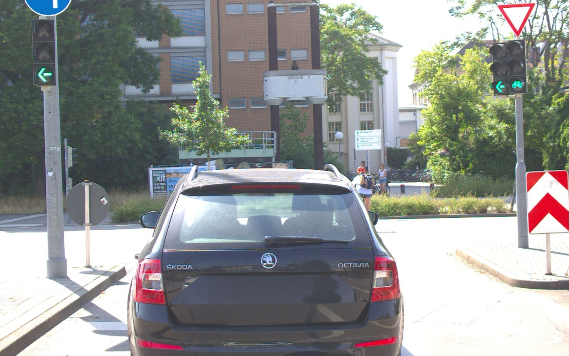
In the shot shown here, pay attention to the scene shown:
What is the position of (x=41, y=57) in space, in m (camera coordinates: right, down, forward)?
(-11.75, -5.67, 49.51)

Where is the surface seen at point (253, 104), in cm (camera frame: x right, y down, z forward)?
(-223, -532, 7827)

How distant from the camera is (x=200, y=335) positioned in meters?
5.63

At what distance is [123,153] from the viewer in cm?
5849

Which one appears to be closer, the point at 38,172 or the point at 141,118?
the point at 141,118

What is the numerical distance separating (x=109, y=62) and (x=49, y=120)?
5.02 m

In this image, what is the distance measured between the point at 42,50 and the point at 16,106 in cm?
300

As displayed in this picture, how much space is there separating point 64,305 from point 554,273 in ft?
19.7

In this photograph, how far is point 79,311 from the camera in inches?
402

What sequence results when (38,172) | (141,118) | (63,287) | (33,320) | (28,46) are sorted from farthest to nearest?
(38,172) → (141,118) → (28,46) → (63,287) → (33,320)

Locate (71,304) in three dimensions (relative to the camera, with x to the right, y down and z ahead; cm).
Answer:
(-213, 131, 1025)

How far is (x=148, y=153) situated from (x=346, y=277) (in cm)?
5311

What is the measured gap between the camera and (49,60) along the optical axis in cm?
5039

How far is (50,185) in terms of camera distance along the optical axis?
55629 mm

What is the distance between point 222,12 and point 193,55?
3.92m

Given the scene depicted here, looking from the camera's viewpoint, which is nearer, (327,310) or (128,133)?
(327,310)

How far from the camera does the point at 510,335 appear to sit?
8.94 m

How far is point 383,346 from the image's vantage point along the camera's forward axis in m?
5.60

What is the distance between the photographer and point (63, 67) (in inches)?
2043

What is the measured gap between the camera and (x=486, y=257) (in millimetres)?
14777

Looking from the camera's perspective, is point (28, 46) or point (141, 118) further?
point (141, 118)

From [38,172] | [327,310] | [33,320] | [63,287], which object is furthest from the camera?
[38,172]

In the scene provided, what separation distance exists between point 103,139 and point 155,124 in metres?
8.24
